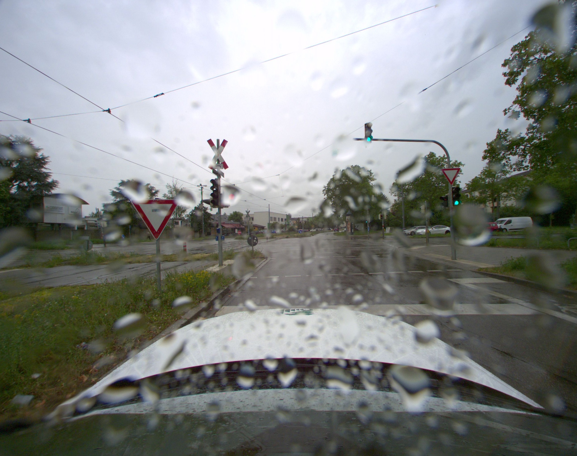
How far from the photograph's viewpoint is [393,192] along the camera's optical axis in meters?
40.8

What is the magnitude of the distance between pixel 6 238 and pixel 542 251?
6465 centimetres

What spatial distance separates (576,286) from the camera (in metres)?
4.79

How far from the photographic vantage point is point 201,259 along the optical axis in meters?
10.9

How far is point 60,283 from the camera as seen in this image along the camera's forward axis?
6471mm

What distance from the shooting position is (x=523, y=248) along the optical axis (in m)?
11.0

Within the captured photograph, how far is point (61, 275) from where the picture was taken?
7.72 m

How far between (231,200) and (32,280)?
6.90 meters

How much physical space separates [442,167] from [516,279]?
5331mm

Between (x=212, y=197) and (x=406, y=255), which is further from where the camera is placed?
(x=406, y=255)

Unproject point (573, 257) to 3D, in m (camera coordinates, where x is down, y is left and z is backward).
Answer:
(0.83, -7.66, -5.88)

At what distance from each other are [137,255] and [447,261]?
16602mm

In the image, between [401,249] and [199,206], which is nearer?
[401,249]

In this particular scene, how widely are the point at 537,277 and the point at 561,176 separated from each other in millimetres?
58424

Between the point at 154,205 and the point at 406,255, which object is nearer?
the point at 154,205

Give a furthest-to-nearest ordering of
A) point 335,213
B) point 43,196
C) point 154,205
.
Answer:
point 335,213 → point 43,196 → point 154,205

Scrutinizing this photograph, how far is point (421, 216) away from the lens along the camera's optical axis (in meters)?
55.8

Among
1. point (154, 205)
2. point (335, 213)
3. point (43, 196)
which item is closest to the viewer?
point (154, 205)

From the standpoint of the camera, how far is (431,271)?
714cm

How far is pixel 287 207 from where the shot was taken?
1423 inches

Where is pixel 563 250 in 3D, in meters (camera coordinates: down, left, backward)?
(1.04, -11.85, -9.43)

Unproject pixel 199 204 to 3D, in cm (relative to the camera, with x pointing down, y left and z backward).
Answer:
(-518, 2165, -5024)

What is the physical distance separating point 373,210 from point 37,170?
66.2 metres
